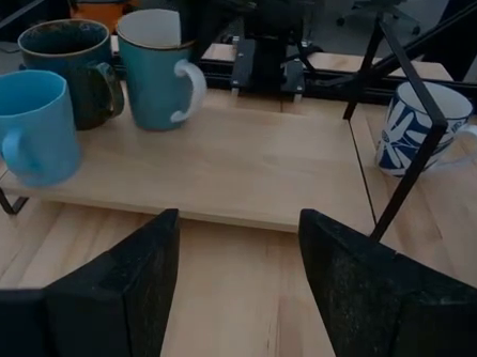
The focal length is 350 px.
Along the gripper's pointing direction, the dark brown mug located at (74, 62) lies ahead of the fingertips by 11.0 inches.
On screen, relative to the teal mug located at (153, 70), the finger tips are lower.
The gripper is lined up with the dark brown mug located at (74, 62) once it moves 6.2 inches left and 1.4 inches up.
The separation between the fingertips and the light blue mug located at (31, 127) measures 10.8 inches.
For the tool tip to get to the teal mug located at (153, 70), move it 3.0 inches left, 1.1 inches up and 11.3 inches forward.
